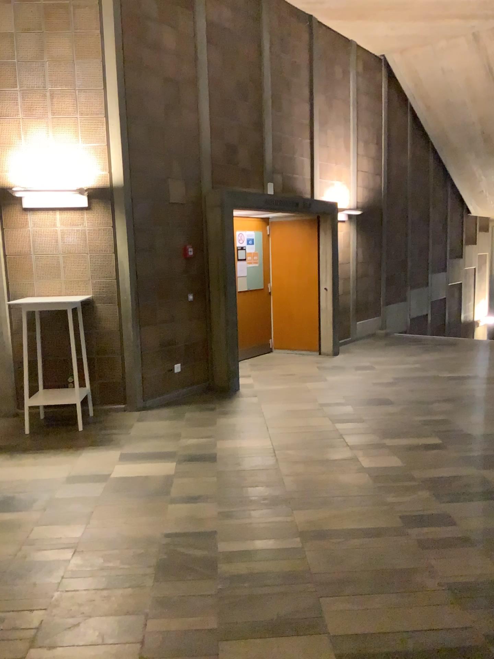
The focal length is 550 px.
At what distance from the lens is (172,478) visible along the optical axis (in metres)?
3.78

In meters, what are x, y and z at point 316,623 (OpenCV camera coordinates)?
(0.30, 1.26, 2.30)

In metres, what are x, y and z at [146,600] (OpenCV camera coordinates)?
(-0.45, 1.25, 2.47)

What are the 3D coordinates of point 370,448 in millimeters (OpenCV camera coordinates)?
(971, 979, 4266)

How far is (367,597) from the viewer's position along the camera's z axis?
2.44m

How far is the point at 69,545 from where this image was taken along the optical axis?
2930 mm

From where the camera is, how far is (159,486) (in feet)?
12.0

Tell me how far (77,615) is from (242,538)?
0.94m

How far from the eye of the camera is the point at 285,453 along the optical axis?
13.9 feet

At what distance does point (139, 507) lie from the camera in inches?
132

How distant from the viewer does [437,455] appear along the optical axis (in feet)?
13.3

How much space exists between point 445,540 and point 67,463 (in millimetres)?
2665

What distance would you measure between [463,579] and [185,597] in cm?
130

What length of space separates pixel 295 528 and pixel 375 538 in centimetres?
44

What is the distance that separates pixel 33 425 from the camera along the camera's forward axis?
486 cm

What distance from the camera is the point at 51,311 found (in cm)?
498
